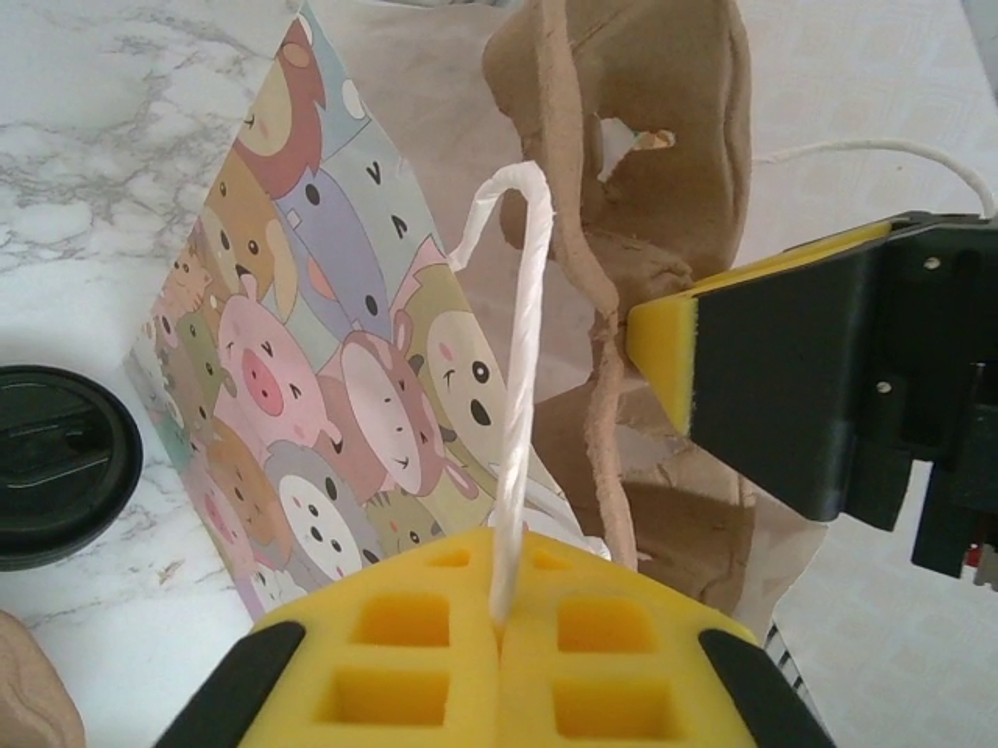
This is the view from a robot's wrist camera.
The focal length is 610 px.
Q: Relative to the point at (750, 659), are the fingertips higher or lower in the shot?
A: Higher.
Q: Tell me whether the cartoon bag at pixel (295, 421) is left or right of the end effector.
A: Left.
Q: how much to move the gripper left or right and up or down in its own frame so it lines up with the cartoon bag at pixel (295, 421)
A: 7.6 cm left / 5.2 cm down.
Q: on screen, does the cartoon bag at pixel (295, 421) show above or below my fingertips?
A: Above.
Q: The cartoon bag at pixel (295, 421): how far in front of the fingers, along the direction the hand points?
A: 11.3 cm.
